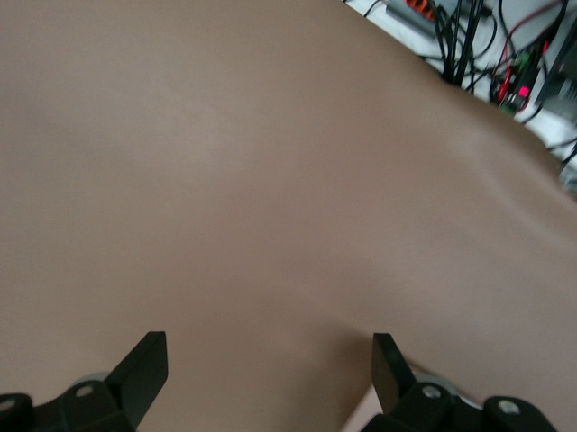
depth reading for point (347, 279) - 57.6 centimeters
point (368, 76) z distance from camera - 56.0 centimeters
camera depth of point (141, 39) - 53.7 centimeters
camera depth of point (543, 109) - 56.1 centimeters
direct distance point (368, 76)–point (197, 15) - 28.4 centimeters
point (543, 109)–point (21, 247) distance - 86.2 centimeters
point (21, 247) depth estimate - 54.3 centimeters
point (463, 58) depth - 55.4 centimeters
